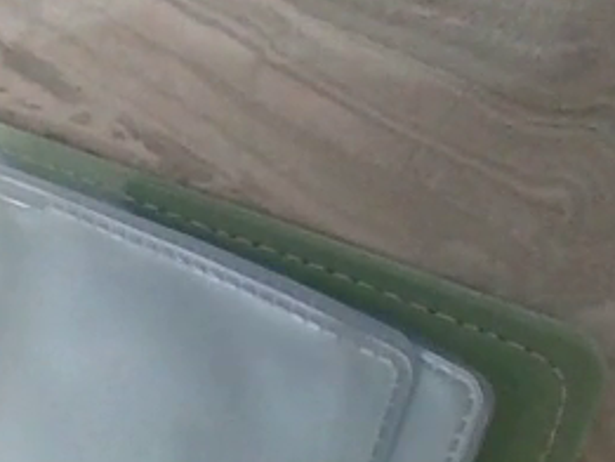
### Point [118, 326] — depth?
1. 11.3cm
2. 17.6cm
1

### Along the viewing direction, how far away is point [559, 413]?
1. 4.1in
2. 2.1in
1

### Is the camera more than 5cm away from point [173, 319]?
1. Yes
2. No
1

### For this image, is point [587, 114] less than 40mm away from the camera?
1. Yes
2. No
2

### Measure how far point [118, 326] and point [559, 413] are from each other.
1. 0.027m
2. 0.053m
2

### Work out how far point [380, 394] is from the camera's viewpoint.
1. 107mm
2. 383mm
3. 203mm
1

